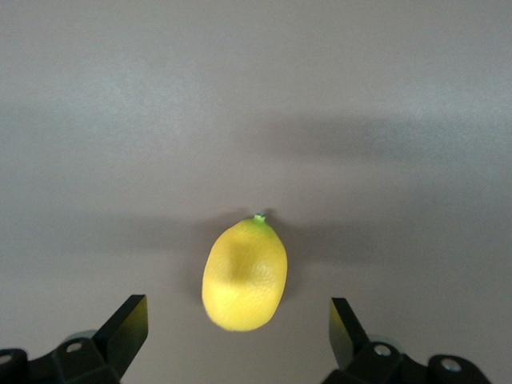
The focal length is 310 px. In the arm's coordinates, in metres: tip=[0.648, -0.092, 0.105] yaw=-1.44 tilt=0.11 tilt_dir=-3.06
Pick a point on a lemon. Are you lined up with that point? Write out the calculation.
Lemon: pixel (243, 274)
Going straight down, the gripper lands at: (243, 272)
Offset right in the picture ≈ 0.000 m
Offset up in the picture ≈ -0.002 m
Picture right, in the arm's axes = (cos(yaw), sin(yaw)) = (cos(-1.44), sin(-1.44)) = (0.130, -0.991)
Picture up, in the arm's axes = (-sin(yaw), cos(yaw)) = (0.991, 0.130)
Move = offset right × picture right + offset up × picture up = 0.000 × (0.130, -0.991) + (-0.002) × (0.991, 0.130) = (-0.002, 0.000) m
Target = tip + move = (0.648, -0.092) + (-0.002, 0.000) = (0.646, -0.092) m
Length of the move = √((-0.002)² + 0.000²) = 0.002 m
Lined up (within 0.02 m)? 0.002 < 0.02, so yes
